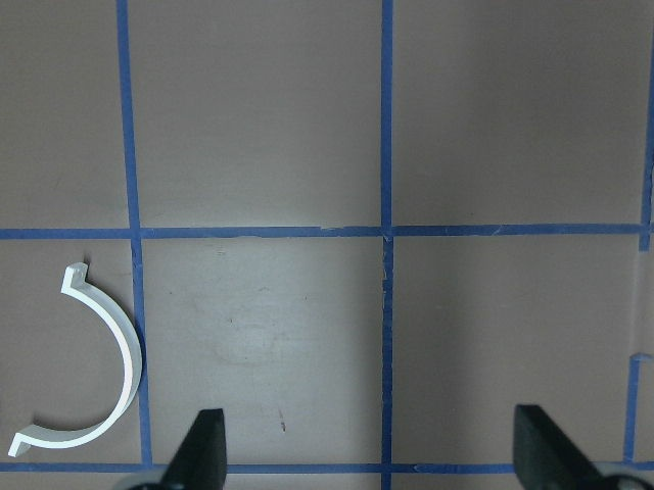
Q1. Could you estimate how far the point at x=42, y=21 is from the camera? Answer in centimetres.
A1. It's 43.1 cm away.

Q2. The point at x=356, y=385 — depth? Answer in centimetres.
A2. 46.7 cm, roughly.

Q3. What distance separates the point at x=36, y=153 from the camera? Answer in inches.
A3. That's 17.5 in.

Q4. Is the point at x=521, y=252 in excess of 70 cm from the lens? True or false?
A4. false

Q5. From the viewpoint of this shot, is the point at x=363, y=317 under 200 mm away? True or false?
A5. false

